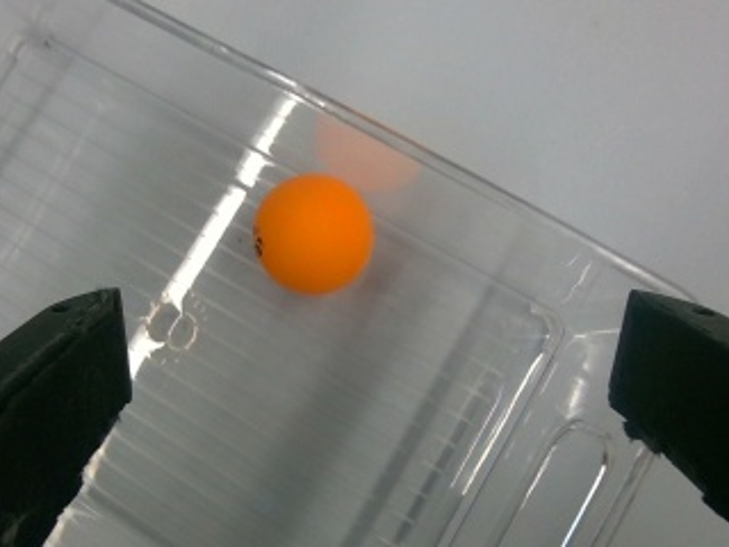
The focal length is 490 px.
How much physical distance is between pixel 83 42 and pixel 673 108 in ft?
0.795

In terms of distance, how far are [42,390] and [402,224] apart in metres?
0.148

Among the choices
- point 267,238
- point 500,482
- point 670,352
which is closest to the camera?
point 670,352

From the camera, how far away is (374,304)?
0.621ft

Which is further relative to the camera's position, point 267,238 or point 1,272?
point 1,272

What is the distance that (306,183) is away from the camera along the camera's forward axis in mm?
159

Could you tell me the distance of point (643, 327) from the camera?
0.086 m

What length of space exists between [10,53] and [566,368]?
0.869ft

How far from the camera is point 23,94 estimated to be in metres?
0.200

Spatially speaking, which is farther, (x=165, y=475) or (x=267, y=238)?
(x=165, y=475)

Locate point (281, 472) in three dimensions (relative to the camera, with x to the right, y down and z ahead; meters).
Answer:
(-0.031, 0.075, 0.183)

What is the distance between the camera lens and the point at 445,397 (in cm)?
18.5

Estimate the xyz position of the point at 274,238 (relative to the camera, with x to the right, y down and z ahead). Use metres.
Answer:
(-0.029, -0.011, 0.154)

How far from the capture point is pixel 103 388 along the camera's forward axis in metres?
0.074

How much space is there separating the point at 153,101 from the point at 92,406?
165mm

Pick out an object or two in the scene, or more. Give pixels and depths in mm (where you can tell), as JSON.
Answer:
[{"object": "orange ball", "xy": [315, 233], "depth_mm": 153}, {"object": "clear plastic tray", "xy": [14, 206]}]

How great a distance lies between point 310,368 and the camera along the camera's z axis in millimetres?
187

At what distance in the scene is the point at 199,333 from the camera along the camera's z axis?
7.41 inches
